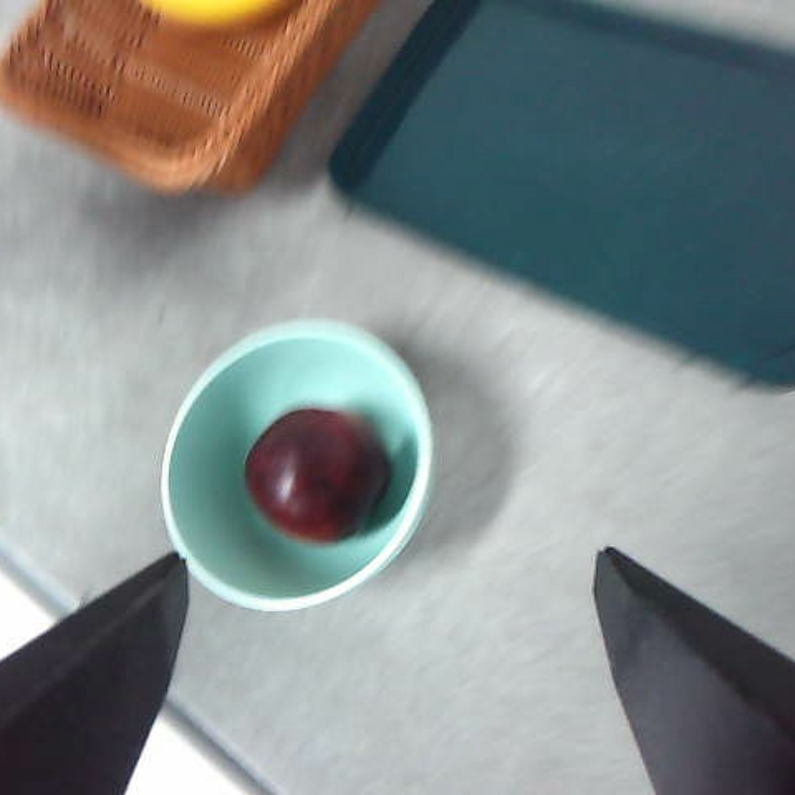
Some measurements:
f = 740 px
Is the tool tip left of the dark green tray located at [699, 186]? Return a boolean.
true
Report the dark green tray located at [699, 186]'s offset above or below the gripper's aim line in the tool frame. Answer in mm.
The up/down offset of the dark green tray located at [699, 186] from the tool axis, in the tool frame, is 37 millimeters up.
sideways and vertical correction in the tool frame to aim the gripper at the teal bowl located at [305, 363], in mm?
The alignment correction needed for the teal bowl located at [305, 363] in the gripper frame is 41 millimeters left and 41 millimeters down.
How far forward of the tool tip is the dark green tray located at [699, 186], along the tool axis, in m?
Estimated 0.25 meters.
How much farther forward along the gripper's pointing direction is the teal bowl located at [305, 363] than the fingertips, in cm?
Around 23 centimeters to go.
